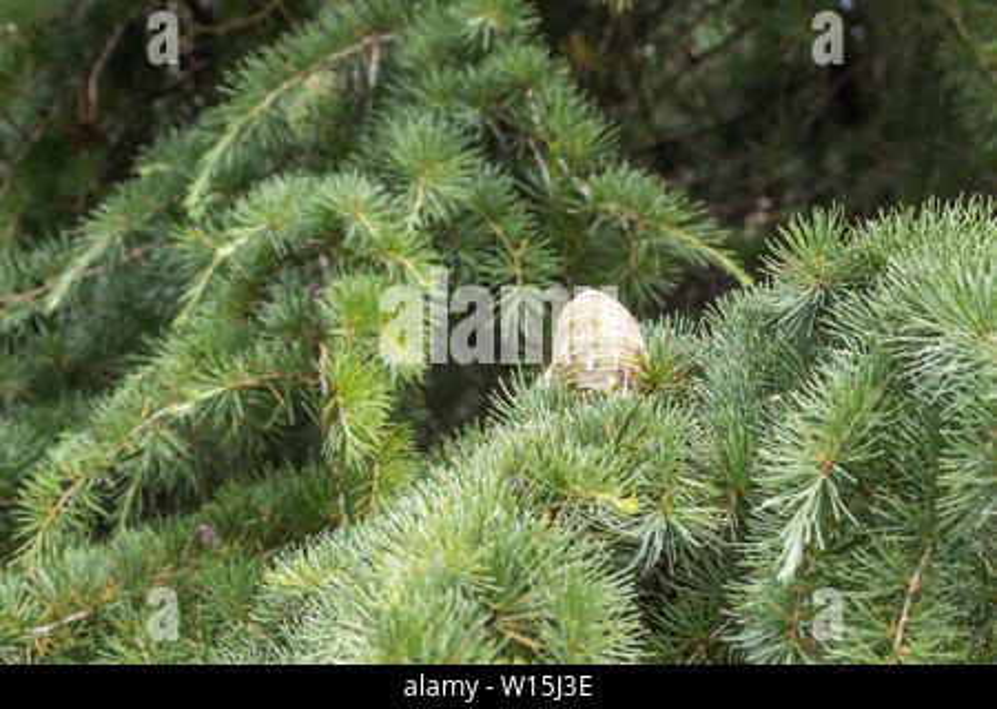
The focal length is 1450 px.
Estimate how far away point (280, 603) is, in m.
0.852
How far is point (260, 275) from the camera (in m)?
1.145
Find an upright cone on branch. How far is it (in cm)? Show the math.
Location: (599, 344)
Endpoints: (574, 298), (621, 388)
Size in pixels = sqrt((621 - 574)^2 + (388 - 298)^2) = 102 px
Real size: about 6.5 cm
Depth = focal length * real size / size in pixels = 1450 * 6.5 / 102 = 92.4 cm
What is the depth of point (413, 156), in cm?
116.1
